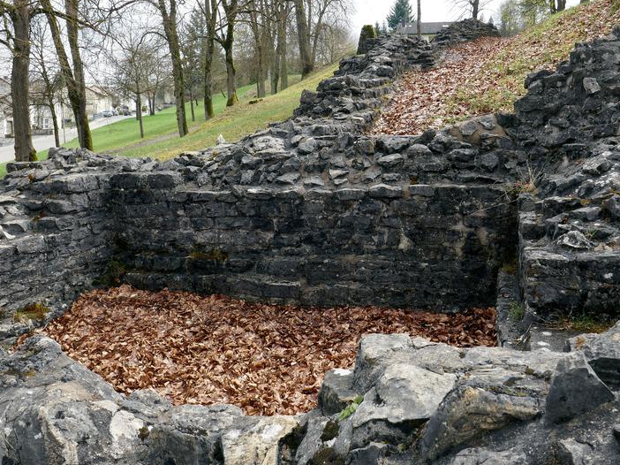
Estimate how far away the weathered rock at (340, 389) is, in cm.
306.8
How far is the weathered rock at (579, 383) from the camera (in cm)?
198.4
